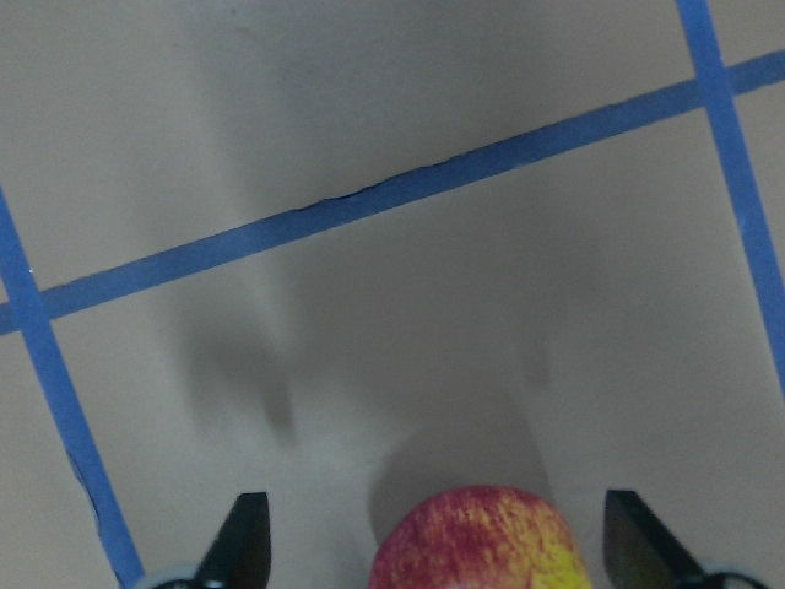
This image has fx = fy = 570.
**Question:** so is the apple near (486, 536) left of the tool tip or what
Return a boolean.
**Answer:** false

